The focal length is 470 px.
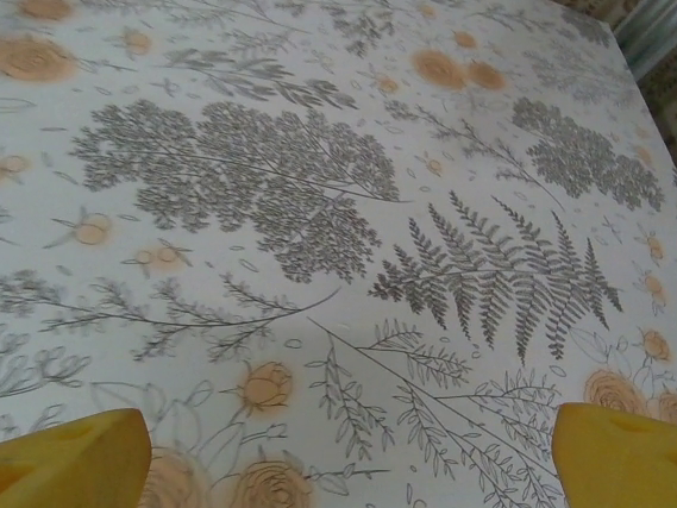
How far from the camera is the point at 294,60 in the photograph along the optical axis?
0.279m

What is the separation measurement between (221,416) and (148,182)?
0.348ft

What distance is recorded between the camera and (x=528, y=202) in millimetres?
284

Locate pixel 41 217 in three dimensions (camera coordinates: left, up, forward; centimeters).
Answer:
(11.7, 1.4, 18.2)

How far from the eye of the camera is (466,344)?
21.7cm

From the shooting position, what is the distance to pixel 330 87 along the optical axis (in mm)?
277

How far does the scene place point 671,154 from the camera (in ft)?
1.422

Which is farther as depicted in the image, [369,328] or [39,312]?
[369,328]

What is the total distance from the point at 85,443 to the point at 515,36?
1.396ft

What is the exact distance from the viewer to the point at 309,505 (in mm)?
162

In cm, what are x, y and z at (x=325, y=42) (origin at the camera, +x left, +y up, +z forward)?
(0.8, 13.6, 29.7)

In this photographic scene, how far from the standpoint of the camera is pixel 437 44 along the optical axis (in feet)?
1.117

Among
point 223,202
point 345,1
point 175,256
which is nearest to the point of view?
point 175,256

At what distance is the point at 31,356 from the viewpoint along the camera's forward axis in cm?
15.7

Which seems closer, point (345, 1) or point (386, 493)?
point (386, 493)

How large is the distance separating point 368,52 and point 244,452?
0.833ft

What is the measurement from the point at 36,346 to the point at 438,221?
0.619ft

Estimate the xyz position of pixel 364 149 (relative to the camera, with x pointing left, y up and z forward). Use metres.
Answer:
(-0.015, 0.059, 0.260)

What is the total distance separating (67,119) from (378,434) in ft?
0.629

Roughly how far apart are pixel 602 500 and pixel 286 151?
20.1 centimetres

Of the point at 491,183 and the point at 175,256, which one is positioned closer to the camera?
the point at 175,256

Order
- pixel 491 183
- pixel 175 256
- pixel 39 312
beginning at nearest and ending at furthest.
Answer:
pixel 39 312 < pixel 175 256 < pixel 491 183

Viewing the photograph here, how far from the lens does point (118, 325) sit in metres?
0.171
